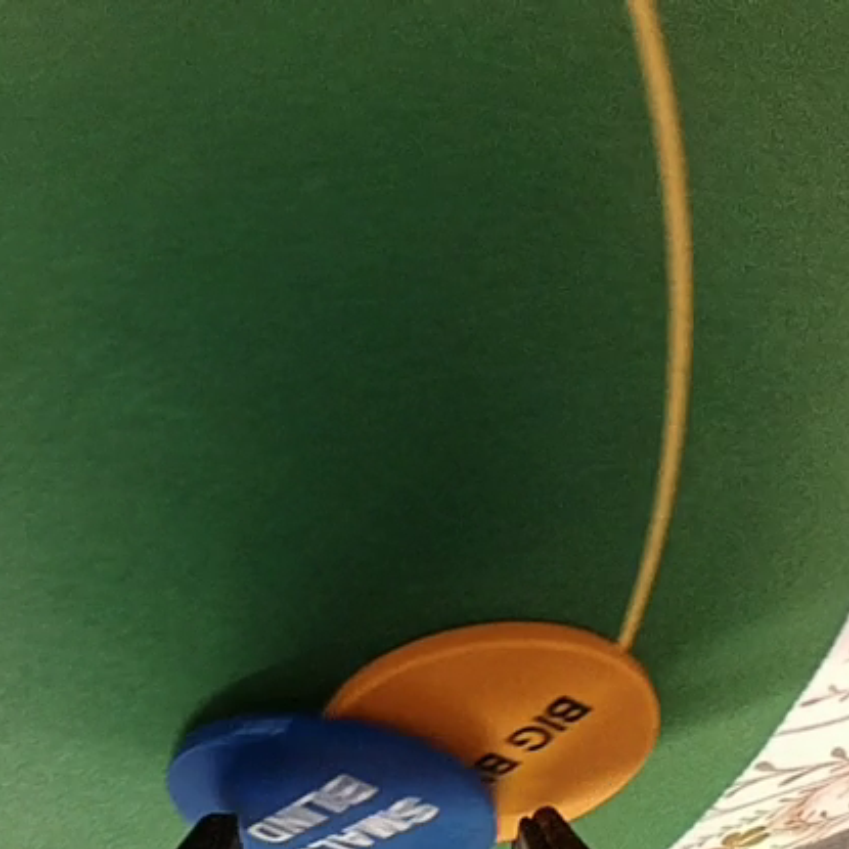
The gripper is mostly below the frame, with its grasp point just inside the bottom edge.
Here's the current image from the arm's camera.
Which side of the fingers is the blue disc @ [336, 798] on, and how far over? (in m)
0.006 m left, approximately.
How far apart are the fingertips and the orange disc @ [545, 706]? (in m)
0.033 m from the fingertips.
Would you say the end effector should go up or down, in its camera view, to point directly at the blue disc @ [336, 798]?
It has to go up to point at the blue disc @ [336, 798].
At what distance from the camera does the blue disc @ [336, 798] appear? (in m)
0.087 m.
